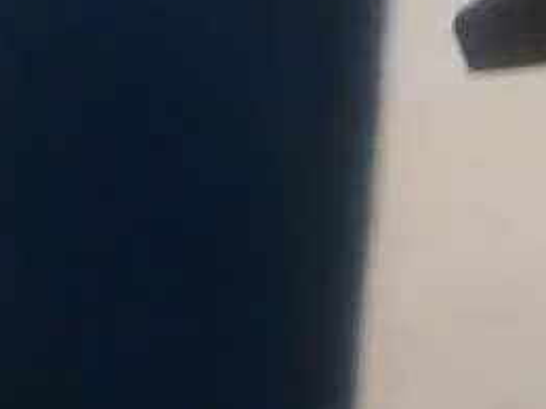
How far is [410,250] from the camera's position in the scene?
68.2 centimetres

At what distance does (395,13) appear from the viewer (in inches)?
30.08

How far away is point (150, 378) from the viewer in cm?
5.8

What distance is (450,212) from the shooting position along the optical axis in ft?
2.370

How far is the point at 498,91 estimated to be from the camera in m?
0.886

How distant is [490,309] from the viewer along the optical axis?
639 millimetres

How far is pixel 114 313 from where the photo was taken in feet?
0.186

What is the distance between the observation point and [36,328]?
0.056 meters

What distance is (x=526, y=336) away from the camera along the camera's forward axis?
0.623 meters
